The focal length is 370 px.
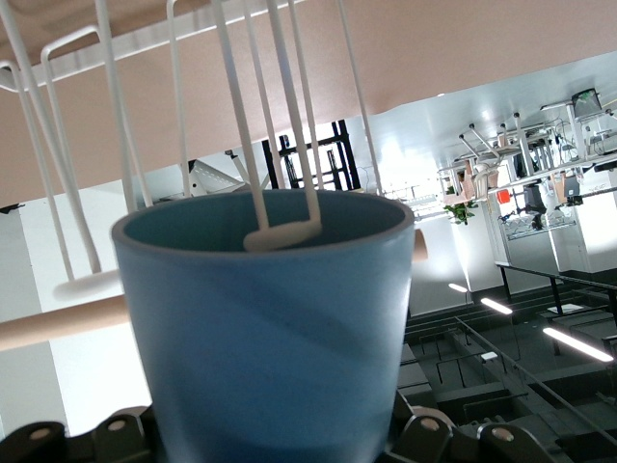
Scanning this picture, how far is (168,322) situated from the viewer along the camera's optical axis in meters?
0.08

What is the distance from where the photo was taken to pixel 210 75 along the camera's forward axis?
30.9 cm

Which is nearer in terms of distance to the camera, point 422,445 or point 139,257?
point 139,257

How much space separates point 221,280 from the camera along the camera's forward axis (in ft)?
0.24

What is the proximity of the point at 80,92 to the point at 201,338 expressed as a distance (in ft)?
0.94

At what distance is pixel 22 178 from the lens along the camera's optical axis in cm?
43.9

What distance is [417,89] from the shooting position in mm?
465

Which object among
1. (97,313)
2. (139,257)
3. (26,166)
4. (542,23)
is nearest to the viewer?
(139,257)

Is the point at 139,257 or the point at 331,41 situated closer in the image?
the point at 139,257

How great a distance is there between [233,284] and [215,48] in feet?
0.83

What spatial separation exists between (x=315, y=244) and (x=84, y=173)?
0.46 metres

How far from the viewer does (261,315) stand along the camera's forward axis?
0.243ft

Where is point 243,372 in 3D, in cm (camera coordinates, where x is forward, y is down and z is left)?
(7.8, 2.9, 1.4)

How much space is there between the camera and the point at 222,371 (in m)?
0.08

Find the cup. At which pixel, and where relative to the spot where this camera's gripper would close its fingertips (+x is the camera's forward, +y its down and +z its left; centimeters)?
[265, 329], offset (-8.9, -4.3, -0.1)

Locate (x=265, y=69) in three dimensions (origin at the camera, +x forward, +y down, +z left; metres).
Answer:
(0.322, -0.143, 0.040)

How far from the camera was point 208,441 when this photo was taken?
0.281ft

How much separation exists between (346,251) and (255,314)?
2.2 cm
